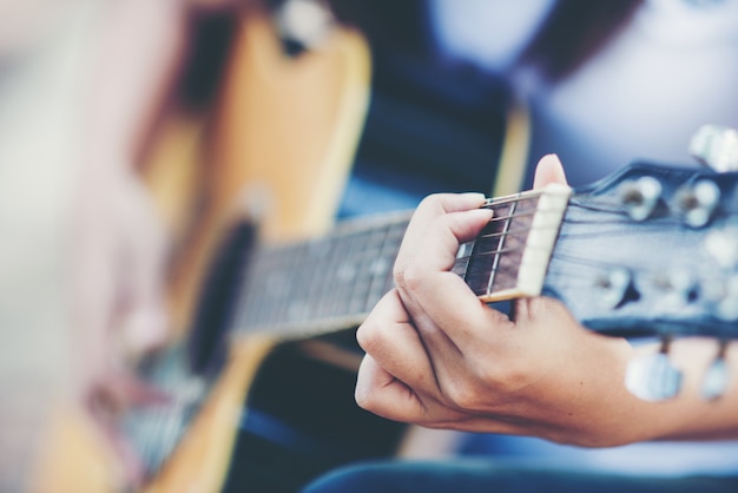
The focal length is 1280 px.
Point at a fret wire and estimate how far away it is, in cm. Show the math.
Location: (499, 248)
Edges: (487, 293), (514, 202)
Span in pixels = √((514 - 487)² + (293 - 202)²) = 95 px
True span ≈ 4.4 cm
Depth = focal length × true span / span in pixels = 1280 × 4.4 / 95 = 59.3 cm
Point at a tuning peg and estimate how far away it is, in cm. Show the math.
Location: (653, 376)
Edges: (625, 386), (677, 368)
Span in pixels = √((677 - 625)² + (386 - 368)²) = 55 px
True span ≈ 2.3 cm
Depth = focal length × true span / span in pixels = 1280 × 2.3 / 55 = 53.5 cm
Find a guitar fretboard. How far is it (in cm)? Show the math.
Location: (369, 262)
Edges: (239, 300), (558, 229)
Span in pixels = √((558 - 239)² + (300 - 229)²) = 327 px
True span ≈ 18.6 cm
Depth = focal length × true span / span in pixels = 1280 × 18.6 / 327 = 72.8 cm
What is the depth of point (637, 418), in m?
0.644
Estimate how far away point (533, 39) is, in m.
0.858
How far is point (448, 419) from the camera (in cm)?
64.6
